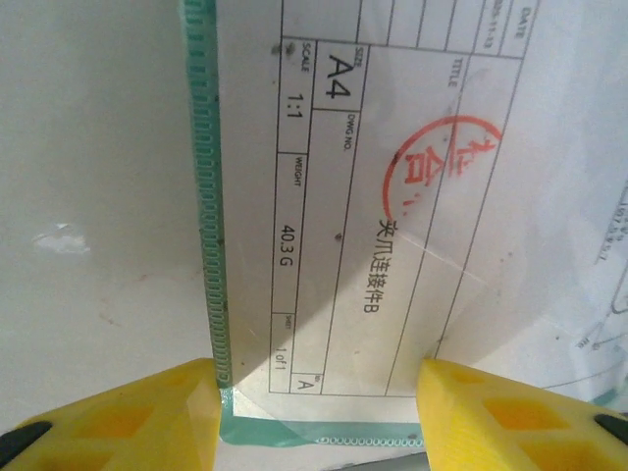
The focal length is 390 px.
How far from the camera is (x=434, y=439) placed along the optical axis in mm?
82

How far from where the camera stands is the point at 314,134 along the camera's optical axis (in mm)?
70

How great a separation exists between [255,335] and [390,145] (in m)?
0.05

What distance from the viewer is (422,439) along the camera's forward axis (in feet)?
0.36

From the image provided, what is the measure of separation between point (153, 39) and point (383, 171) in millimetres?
66

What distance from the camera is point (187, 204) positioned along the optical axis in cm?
11.2

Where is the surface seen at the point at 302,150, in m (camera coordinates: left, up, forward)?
(0.002, 0.016, 0.071)

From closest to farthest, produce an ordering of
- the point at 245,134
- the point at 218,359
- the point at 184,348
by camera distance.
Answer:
the point at 245,134 < the point at 218,359 < the point at 184,348

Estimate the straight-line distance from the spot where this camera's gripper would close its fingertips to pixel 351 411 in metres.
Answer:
0.02

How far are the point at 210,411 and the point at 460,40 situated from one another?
0.288ft

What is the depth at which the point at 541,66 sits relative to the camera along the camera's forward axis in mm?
70

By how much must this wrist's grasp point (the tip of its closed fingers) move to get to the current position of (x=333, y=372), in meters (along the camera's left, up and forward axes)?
(-0.003, 0.001, 0.003)

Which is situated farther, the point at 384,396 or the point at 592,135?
the point at 384,396

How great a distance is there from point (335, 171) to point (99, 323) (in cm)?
9.0

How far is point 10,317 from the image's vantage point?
4.18 inches

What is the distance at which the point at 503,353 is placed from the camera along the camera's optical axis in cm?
9.9

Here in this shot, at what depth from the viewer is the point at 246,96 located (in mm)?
67

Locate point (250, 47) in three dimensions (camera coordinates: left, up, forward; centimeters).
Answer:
(1.1, 3.1, 6.4)

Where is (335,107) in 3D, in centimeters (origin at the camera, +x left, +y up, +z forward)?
(-0.4, 2.3, 6.8)

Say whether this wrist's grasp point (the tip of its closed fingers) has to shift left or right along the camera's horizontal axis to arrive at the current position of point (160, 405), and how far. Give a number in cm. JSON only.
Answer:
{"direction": "left", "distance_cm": 3.0}

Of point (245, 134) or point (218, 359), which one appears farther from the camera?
point (218, 359)

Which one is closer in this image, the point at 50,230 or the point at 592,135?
the point at 592,135

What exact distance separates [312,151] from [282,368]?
0.05m

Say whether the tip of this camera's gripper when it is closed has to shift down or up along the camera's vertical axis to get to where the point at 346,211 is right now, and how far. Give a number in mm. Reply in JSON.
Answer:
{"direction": "up", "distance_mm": 40}

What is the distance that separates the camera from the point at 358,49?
65 mm

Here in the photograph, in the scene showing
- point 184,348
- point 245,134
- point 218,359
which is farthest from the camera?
point 184,348

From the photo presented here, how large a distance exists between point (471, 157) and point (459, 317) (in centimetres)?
3.9
